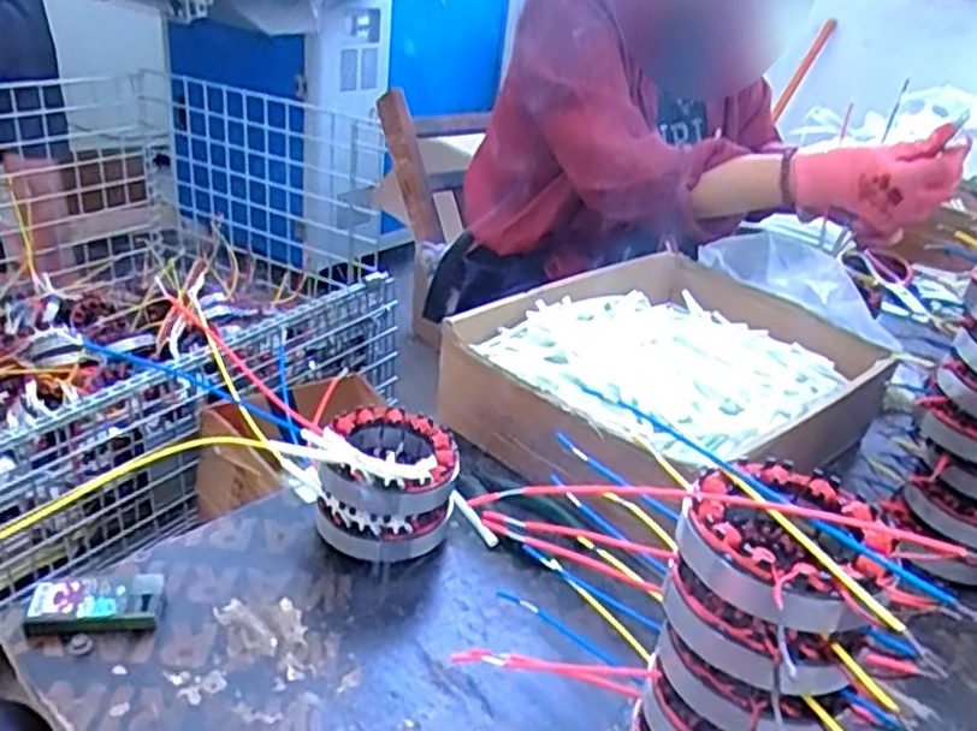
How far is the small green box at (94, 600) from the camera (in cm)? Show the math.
Opposite edges: (26, 607), (164, 601)
Actual size ≈ 7.7 cm
Size in pixels = √((164 - 26)² + (607 - 601)²) = 138 px
Focal length ≈ 840 px
Depth = focal length · actual size / size in pixels = 840 · 7.7 / 138 = 46.9 cm
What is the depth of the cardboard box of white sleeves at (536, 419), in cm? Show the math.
Opposite edges: (438, 363), (896, 365)
Actual size ≈ 37.5 cm
Size in pixels = √((896 - 438)² + (365 - 363)²) = 458 px
Depth = focal length · actual size / size in pixels = 840 · 37.5 / 458 = 68.8 cm
